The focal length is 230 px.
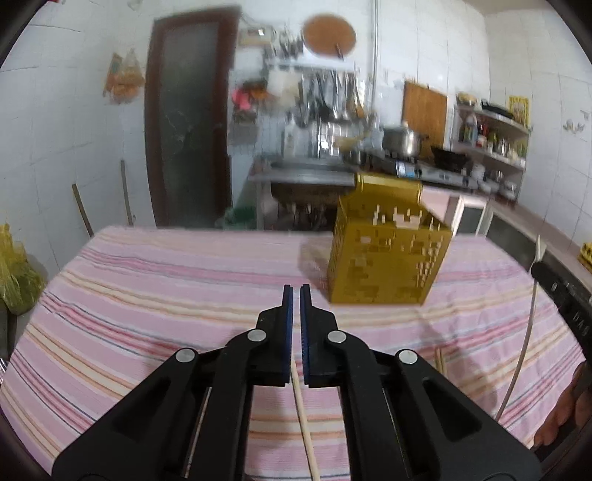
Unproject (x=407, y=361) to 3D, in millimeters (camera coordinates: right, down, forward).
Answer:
(38, 43, 63)

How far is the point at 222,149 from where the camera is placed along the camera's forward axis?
55.80 inches

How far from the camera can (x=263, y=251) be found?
405 millimetres

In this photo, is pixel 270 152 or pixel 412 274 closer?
pixel 412 274

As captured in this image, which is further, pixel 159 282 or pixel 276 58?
pixel 276 58

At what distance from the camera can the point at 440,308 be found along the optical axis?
290 mm

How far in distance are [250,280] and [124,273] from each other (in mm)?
224

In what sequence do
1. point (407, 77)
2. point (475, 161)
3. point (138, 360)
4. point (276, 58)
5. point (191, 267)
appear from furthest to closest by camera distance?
1. point (475, 161)
2. point (407, 77)
3. point (276, 58)
4. point (191, 267)
5. point (138, 360)

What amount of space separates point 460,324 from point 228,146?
5.018 ft

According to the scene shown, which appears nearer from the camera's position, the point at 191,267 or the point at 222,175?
the point at 191,267

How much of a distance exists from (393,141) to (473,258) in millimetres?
938

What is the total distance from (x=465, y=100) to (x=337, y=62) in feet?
3.70

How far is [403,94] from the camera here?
130.6cm

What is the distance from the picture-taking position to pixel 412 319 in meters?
0.28

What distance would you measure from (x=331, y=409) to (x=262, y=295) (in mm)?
180

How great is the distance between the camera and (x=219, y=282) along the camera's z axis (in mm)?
323

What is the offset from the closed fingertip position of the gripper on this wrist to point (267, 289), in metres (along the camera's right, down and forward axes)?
(-0.040, 0.042, 0.190)

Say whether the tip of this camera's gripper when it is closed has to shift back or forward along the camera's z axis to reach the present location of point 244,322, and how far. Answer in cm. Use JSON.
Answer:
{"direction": "forward", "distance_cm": 13.1}

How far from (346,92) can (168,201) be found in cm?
148.3

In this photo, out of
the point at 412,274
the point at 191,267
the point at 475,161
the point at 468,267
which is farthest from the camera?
the point at 475,161

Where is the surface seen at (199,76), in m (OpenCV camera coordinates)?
(-0.643, -1.062, 1.144)

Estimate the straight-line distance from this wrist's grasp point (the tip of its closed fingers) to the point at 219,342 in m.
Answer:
0.16

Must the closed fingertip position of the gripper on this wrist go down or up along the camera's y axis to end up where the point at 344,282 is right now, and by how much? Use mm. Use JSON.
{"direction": "down", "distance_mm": 26}

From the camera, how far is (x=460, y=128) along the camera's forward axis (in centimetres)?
141.6

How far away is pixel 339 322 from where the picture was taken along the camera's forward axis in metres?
0.27

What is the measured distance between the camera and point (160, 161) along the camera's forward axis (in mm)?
1388

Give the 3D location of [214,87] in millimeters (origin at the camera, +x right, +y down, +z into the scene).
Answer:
(-538, -977, 1200)
